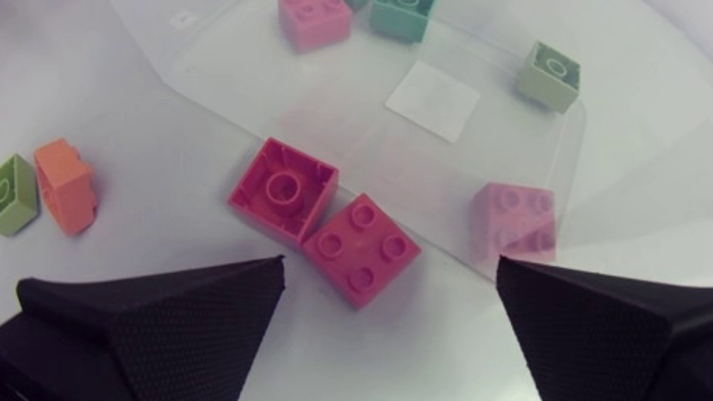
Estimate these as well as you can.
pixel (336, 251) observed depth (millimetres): 127
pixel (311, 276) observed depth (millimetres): 142
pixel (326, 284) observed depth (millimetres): 141
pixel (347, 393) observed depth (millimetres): 125
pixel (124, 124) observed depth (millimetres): 162
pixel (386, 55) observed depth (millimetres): 188
